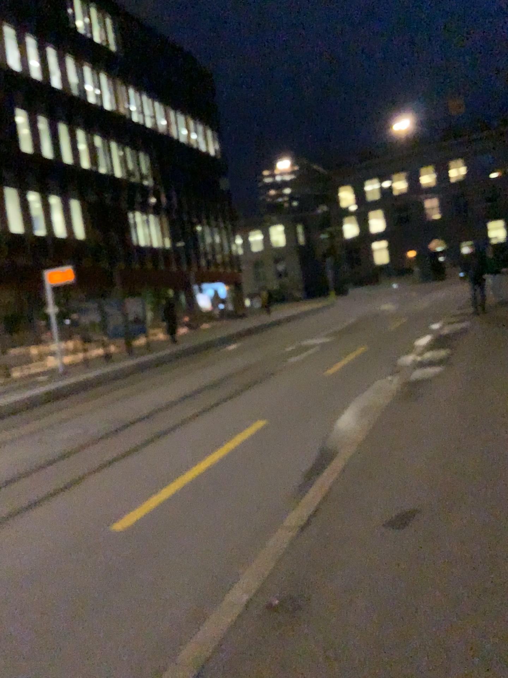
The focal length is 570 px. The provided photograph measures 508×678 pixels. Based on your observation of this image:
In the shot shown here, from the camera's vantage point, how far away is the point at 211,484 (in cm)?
490

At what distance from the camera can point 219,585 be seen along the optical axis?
3.22 meters

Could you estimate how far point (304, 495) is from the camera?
4.18 metres

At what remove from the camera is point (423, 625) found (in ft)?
7.88

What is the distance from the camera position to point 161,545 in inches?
152

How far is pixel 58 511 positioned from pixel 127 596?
69.5 inches

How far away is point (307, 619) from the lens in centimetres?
257

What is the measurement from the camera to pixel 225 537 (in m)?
3.83

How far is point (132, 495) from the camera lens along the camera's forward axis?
16.1 ft

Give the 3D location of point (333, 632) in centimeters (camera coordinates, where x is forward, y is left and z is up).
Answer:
(244, -34, -128)

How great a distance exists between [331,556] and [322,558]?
5 cm

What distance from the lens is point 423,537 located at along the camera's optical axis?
10.4 ft

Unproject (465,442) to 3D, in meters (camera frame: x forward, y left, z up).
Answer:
(4.61, -1.72, -0.89)

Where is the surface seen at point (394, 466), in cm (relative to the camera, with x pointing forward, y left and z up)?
(438, -108, -103)
